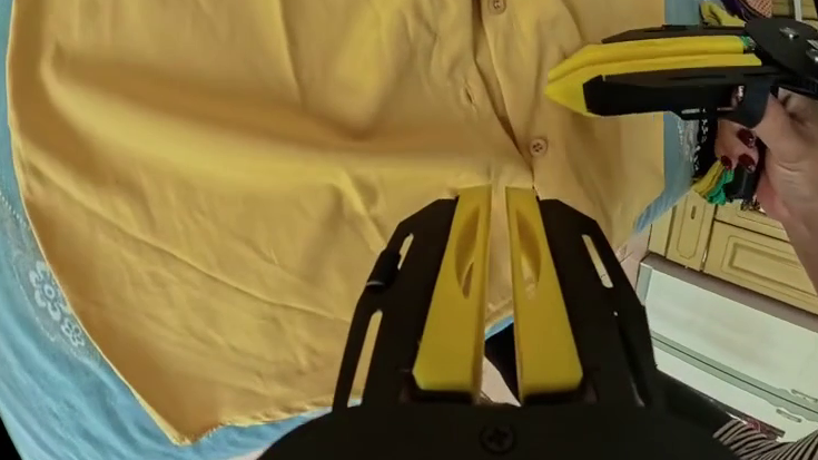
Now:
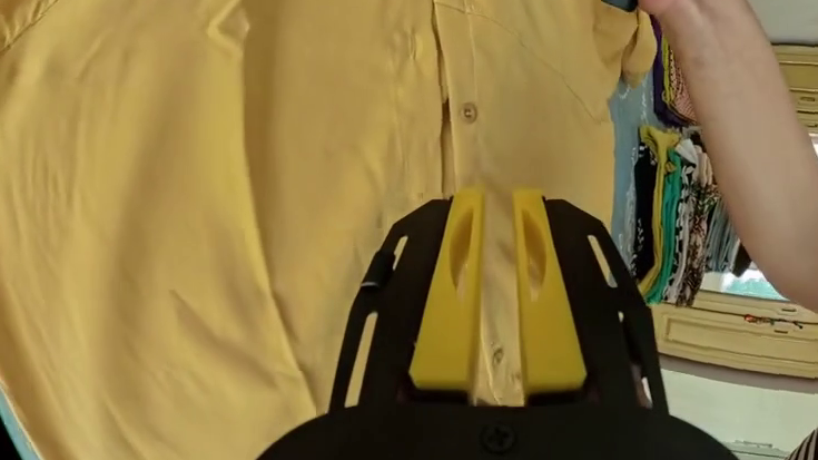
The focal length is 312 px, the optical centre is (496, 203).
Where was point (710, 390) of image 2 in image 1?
[769, 327]
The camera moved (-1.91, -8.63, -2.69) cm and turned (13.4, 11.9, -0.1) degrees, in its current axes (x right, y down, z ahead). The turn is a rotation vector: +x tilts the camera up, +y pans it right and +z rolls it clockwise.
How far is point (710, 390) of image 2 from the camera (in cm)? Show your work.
Match in image 1: (769, 327)
Lens distortion: too large to triangulate
Estimated depth ~ 126.2 cm
